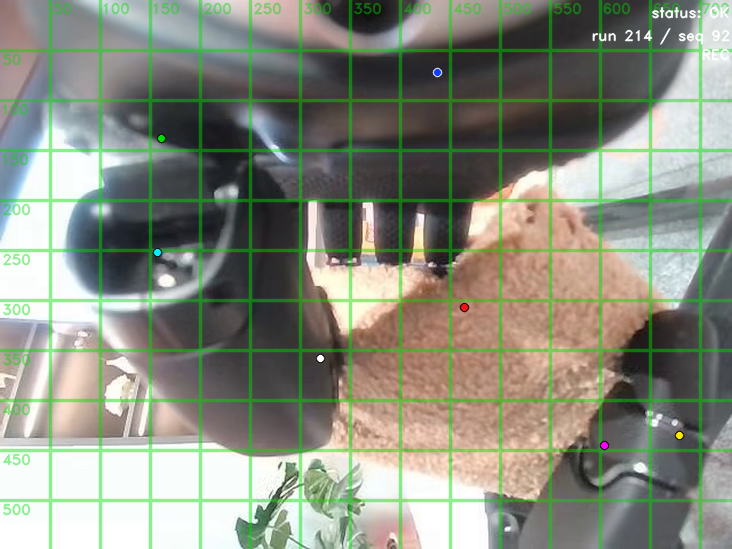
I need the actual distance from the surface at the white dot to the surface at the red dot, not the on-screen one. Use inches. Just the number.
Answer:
1.9
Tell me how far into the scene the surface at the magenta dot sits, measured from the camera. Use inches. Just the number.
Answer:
4.0
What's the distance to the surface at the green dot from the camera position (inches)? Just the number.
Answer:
2.2
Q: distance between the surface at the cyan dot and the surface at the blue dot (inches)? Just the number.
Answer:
2.1
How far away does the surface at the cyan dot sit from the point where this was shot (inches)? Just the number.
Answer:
2.4
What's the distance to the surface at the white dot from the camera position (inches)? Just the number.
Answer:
3.6
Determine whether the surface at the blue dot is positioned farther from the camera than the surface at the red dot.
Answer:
no
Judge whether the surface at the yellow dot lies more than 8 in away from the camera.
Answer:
no
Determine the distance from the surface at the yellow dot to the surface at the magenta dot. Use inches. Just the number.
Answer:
0.7
